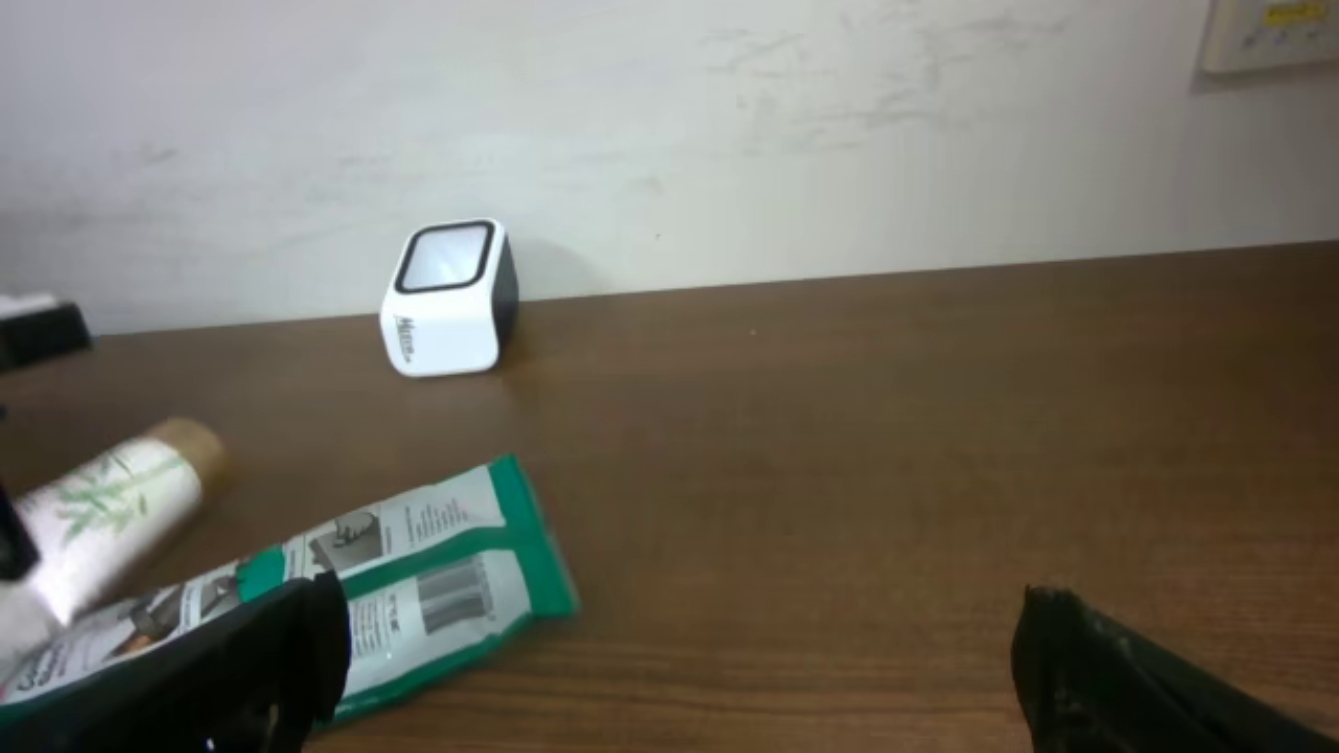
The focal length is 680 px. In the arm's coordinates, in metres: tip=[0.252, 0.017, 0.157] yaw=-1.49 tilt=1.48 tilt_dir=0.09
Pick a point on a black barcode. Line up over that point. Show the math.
Black barcode: at (452, 588)
Where the gripper would land: below the picture
Gap right in the picture ≈ -0.121 m
Gap up in the picture ≈ 0.159 m
Picture right, in the arm's axes = (cos(yaw), sin(yaw)) = (cos(-1.49), sin(-1.49)) = (0.081, -0.997)
Picture up, in the arm's axes = (-sin(yaw), cos(yaw)) = (0.997, 0.081)
Move = gap right · picture right + gap up · picture up = -0.121 · (0.081, -0.997) + 0.159 · (0.997, 0.081) = (0.149, 0.134) m
Goal = tip + move = (0.252, 0.017) + (0.149, 0.134) = (0.401, 0.151) m
Length of the move = √(0.149² + 0.134²) = 0.200 m
Lined up already (within 0.02 m)? 0.200 ≥ 0.02, so no
